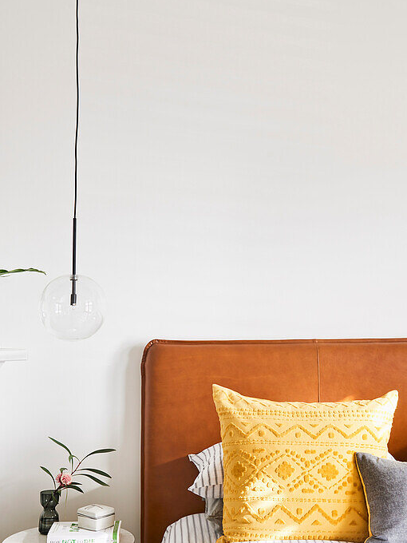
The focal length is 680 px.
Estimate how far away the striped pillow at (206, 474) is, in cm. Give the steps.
Edge pixels: (217, 443), (217, 498)
Real size ~ 19.5 cm
Size in the image = 498 - 443 = 55 px
Depth = focal length * real size / size in the image = 680 * 19.5 / 55 = 241.1 cm
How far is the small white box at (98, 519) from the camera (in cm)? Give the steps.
Edge pixels: (77, 517), (115, 517)
Real size ~ 13.2 cm
Size in the image = 115 - 77 = 38 px
Depth = focal length * real size / size in the image = 680 * 13.2 / 38 = 236.2 cm
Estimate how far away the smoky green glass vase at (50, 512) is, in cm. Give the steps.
Edge pixels: (48, 489), (46, 535)
Real size ~ 16.5 cm
Size in the image = sqrt((48 - 46)**2 + (535 - 489)**2) = 46 px
Depth = focal length * real size / size in the image = 680 * 16.5 / 46 = 243.9 cm
